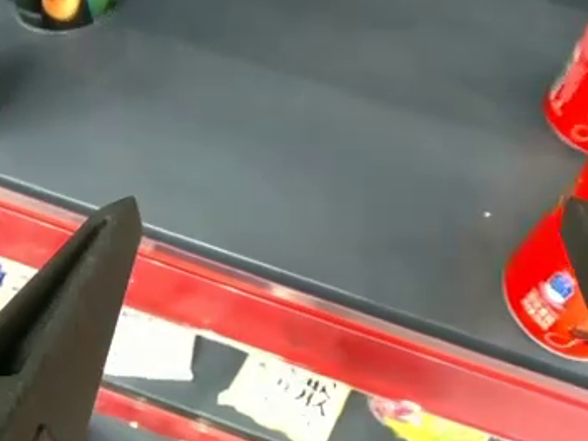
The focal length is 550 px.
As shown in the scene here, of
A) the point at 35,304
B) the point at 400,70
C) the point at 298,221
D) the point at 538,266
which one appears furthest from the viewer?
the point at 400,70

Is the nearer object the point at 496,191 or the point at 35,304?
the point at 35,304

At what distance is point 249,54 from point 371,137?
101mm

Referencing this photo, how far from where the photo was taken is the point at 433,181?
31.3 centimetres

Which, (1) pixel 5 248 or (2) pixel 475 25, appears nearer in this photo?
(1) pixel 5 248

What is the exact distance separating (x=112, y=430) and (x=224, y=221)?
2.814 feet

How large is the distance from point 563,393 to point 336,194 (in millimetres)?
148

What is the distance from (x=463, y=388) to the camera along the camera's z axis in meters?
0.263

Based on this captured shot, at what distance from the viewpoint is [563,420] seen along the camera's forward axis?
258 millimetres

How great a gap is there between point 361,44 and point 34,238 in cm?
23.7

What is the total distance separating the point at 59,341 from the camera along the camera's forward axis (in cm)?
8.3

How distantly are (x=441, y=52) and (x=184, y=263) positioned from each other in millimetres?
230

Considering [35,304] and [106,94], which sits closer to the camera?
[35,304]

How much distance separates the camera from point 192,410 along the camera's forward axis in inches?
25.39

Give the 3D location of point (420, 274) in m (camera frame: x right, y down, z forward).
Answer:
(0.064, 0.028, 0.278)

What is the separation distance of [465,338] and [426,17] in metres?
0.243

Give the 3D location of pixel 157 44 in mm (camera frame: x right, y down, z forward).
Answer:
(-88, -114, 363)

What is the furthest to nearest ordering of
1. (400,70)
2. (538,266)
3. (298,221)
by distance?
(400,70), (298,221), (538,266)

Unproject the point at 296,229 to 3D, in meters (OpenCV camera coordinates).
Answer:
(0.001, 0.005, 0.289)

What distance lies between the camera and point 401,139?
1.081 ft

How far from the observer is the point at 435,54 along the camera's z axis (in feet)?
1.231

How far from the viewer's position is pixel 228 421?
2.095ft

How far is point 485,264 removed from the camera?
284 millimetres
